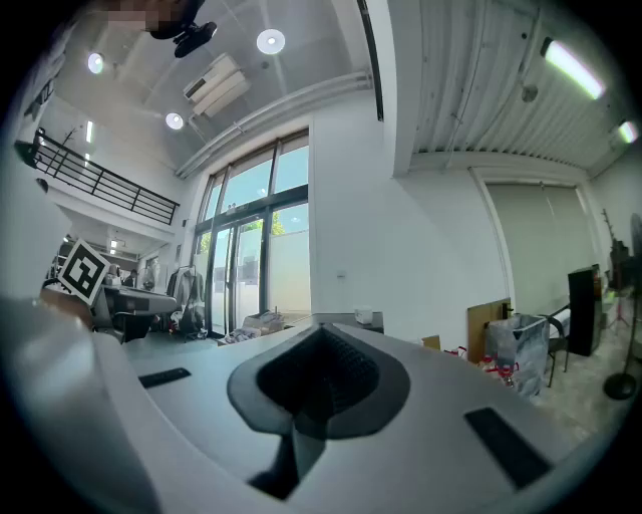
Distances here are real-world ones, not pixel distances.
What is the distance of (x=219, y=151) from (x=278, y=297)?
4727 millimetres

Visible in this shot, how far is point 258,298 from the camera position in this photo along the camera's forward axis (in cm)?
244.7

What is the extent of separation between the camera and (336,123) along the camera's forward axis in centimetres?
229.7

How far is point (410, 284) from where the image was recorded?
4.694 ft

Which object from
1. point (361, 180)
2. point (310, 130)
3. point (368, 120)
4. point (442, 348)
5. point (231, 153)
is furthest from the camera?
point (231, 153)

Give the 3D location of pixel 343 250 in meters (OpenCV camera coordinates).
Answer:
(0.234, -0.013, 1.756)

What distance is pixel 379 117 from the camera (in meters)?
1.978

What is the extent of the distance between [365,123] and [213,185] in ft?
15.907

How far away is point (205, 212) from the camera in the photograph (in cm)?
391.2

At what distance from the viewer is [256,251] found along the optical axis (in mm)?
2700

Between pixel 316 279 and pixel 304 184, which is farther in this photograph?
pixel 304 184

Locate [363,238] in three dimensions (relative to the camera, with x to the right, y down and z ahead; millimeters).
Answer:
(460, -151, 1705)

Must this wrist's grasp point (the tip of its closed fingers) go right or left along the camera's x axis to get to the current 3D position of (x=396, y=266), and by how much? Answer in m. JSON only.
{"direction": "right", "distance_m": 0.784}

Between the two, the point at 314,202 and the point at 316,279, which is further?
the point at 314,202

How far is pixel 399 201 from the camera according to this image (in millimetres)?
1648

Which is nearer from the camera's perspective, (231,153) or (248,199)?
(248,199)

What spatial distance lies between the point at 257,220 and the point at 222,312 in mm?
2090

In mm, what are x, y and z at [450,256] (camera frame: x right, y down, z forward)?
(1350, 52, 1337)

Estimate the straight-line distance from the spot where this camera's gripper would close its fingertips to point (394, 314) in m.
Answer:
1.625

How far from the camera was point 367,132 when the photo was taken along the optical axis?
202.4 centimetres

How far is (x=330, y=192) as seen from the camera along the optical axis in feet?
6.529

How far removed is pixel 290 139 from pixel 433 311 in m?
4.328

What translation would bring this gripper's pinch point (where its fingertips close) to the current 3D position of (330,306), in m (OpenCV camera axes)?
(0.087, 0.572, 1.558)

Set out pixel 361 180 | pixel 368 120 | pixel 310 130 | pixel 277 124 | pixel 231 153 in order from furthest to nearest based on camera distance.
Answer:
pixel 231 153, pixel 277 124, pixel 310 130, pixel 368 120, pixel 361 180

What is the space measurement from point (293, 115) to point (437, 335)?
4.678 metres

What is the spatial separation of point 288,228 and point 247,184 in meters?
1.951

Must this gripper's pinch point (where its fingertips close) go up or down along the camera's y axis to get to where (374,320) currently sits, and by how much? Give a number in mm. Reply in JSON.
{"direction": "down", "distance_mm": 367}
